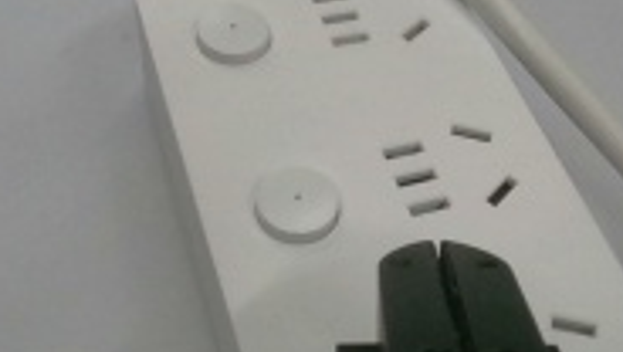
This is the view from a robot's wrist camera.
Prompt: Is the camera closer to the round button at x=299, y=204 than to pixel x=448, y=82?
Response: yep

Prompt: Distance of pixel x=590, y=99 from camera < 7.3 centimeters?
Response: nope

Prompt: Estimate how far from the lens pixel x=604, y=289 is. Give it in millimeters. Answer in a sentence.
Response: The depth of pixel x=604, y=289 is 121 millimeters.

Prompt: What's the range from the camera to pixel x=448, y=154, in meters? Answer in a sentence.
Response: Relative to the camera, pixel x=448, y=154 sits at a depth of 0.136 meters.

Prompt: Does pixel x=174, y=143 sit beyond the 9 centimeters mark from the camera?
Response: yep

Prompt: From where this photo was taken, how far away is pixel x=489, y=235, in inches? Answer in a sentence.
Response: From where the picture was taken, pixel x=489, y=235 is about 5.0 inches away.

